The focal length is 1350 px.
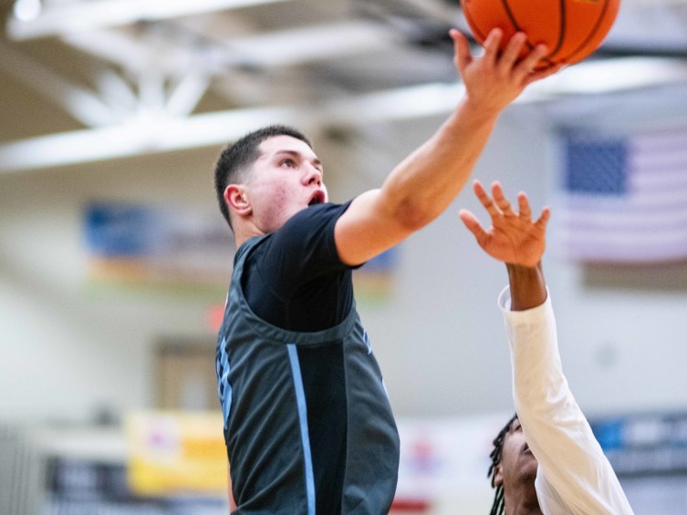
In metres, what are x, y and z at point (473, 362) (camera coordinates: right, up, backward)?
(1.84, -1.48, -18.96)

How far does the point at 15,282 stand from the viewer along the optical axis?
2054 centimetres

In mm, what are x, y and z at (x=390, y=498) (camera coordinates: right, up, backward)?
(112, -579, -3252)

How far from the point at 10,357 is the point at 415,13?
9338 millimetres

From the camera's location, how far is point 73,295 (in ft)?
68.2

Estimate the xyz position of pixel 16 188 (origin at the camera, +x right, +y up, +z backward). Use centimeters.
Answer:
(-494, 105, -2075)

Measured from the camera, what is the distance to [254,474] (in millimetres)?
3199

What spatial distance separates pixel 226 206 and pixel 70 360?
17.6 meters

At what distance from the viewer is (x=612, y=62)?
15566mm

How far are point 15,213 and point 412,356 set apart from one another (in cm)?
640

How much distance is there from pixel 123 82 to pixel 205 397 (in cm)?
503

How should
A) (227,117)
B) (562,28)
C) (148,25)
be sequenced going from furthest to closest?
(227,117), (148,25), (562,28)

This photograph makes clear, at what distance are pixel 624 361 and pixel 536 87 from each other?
4.33 m

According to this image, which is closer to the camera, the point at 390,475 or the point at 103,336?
the point at 390,475

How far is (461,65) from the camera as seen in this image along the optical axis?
2.84 m

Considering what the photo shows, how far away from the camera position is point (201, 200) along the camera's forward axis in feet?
68.7

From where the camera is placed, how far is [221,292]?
835 inches

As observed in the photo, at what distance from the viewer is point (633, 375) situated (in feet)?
58.4

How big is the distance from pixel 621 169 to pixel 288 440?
47.0 ft

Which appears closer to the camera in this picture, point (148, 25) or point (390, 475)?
point (390, 475)

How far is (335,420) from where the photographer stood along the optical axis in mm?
3152

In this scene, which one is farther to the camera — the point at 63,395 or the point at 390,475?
the point at 63,395

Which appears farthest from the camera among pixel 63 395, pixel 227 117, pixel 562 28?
pixel 63 395
